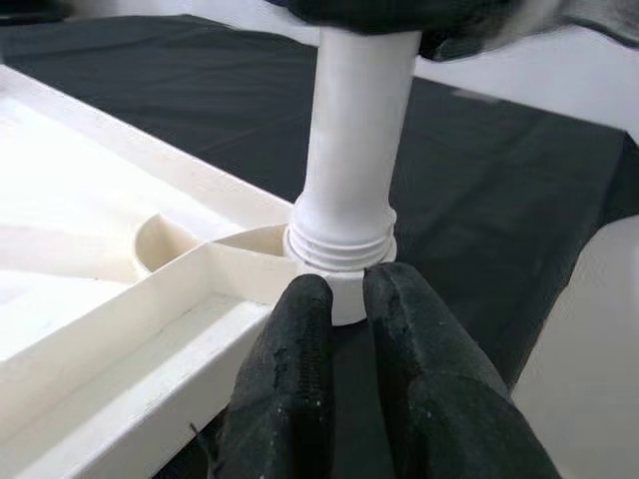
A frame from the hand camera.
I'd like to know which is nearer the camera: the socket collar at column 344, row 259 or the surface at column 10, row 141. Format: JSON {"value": "socket collar at column 344, row 259"}
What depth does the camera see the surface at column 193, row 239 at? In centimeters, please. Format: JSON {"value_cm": 23.6}
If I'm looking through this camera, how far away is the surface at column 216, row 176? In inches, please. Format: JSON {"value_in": 11.1}
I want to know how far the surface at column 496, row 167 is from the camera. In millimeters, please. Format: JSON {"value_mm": 423}
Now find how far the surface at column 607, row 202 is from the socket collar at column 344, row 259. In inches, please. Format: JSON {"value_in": 12.8}
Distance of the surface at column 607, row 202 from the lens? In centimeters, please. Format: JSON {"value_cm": 39.4}
